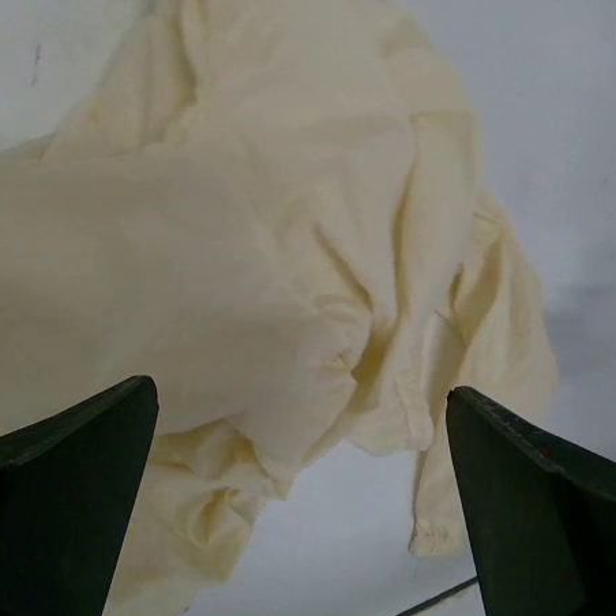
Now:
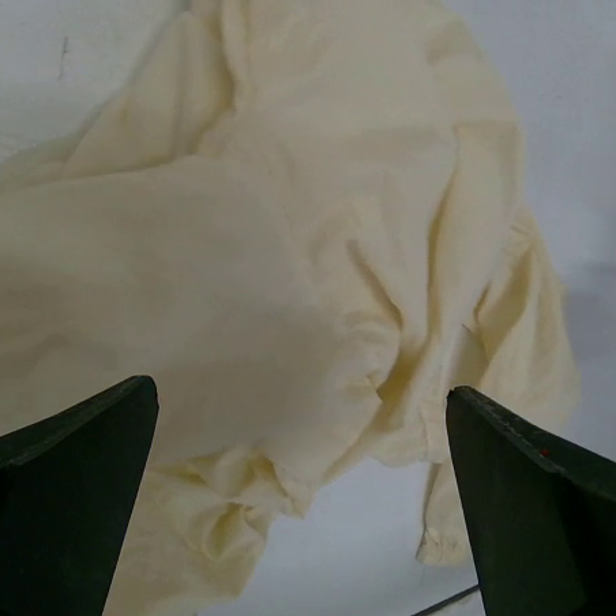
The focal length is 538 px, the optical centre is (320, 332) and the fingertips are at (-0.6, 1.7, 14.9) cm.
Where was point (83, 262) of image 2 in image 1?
[57, 246]
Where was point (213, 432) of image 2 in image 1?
[190, 411]
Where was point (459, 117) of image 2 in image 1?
[416, 108]
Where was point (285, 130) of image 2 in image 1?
[245, 118]
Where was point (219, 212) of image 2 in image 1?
[185, 197]
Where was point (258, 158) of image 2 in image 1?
[220, 145]
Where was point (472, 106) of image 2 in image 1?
[427, 97]
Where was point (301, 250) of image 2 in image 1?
[267, 233]
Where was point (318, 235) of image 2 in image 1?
[282, 218]
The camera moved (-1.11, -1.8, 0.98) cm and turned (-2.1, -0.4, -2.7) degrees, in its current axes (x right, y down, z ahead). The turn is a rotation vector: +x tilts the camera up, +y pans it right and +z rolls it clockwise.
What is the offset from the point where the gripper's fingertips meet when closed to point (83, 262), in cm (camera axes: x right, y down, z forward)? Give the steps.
Same point in image 1: (57, 246)
Lens distortion: small
With the camera's turn undone = (57, 246) rotated by (2.1, 0.4, 2.7) degrees = (65, 214)
Shift in y = 214 − 262 = -48 px
Pixels from centre = 214 − 332 = -118 px
Depth = (focal length × move down − pixels from centre × move ahead) ÷ shift = (538 × (-1.8) − (-118) × 0.98) ÷ (-48) = (-968.4 − (-115.64)) ÷ (-48) = -852.76 ÷ (-48) = 17.8 cm
Right of the camera = (x − centre x) × depth ÷ focal length = (83 − 320) × 17.8 ÷ 538 = -7.8 cm
Down from the camera = (y − centre y) × depth ÷ focal length = (262 − 332) × 17.8 ÷ 538 = -2.3 cm
From the fingertips = (right, down, depth) − fingertips = (-7.8, -2.3, 17.8) − (-0.6, 1.7, 14.9) = (-7.2, -4.0, 2.9) cm
Between the fingers? no
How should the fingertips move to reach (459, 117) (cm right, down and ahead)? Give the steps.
Same point in image 1: (416, 108)
Lens distortion: small
With the camera's turn undone = (416, 108) rotated by (2.1, 0.4, 2.7) degrees = (433, 89)
Shift in y = 89 − 117 = -28 px
Pixels from centre = 89 − 332 = -243 px
Depth = (focal length × move down − pixels from centre × move ahead) ÷ shift = (538 × (-1.8) − (-243) × 0.98) ÷ (-28) = (-968.4 − (-238.14)) ÷ (-28) = -730.26 ÷ (-28) = 26.1 cm
Right of the camera = (x − centre x) × depth ÷ focal length = (459 − 320) × 26.1 ÷ 538 = 6.7 cm
Down from the camera = (y − centre y) × depth ÷ focal length = (117 − 332) × 26.1 ÷ 538 = -10.4 cm
From the fingertips = (right, down, depth) − fingertips = (6.7, -10.4, 26.1) − (-0.6, 1.7, 14.9) = (7.3, -12.1, 11.2) cm
Between the fingers? no
